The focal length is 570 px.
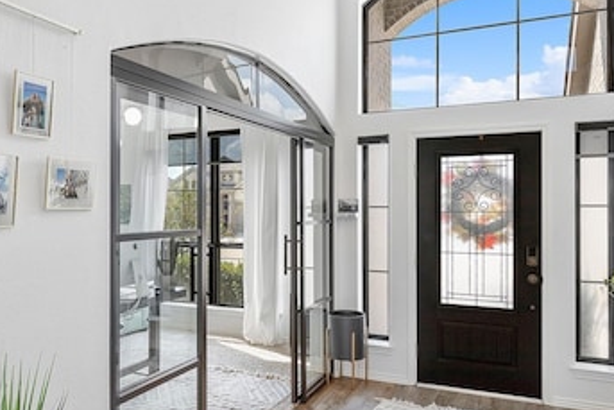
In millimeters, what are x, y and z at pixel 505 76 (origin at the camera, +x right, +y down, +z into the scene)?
(1585, -1050, 4748)

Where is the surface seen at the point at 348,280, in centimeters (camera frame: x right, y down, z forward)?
(34, 66, 507)

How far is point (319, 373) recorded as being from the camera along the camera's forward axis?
480 centimetres

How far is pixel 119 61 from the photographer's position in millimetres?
2308

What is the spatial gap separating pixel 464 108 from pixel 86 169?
346 cm

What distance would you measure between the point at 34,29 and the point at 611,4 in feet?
14.3

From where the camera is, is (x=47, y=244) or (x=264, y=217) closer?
(x=47, y=244)

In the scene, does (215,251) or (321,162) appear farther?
(215,251)

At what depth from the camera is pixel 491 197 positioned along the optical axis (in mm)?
4748

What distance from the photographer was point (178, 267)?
2.84 m

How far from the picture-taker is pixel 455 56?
4.88 meters

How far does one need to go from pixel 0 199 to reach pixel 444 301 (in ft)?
12.7

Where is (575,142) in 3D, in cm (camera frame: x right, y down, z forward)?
(201, -48, 453)

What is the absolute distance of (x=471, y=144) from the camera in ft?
15.6

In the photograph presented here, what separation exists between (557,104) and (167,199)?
10.7 ft

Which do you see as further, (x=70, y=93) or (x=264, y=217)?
(x=264, y=217)

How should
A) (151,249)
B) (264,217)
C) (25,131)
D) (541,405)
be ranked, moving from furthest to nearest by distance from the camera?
(264,217), (541,405), (151,249), (25,131)

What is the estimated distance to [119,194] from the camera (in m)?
2.37

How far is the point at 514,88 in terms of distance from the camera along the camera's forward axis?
472 centimetres

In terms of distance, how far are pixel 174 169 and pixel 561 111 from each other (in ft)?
10.4

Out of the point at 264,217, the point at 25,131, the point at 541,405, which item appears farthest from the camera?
the point at 264,217

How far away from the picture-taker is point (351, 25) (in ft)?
16.5

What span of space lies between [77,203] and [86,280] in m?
0.31
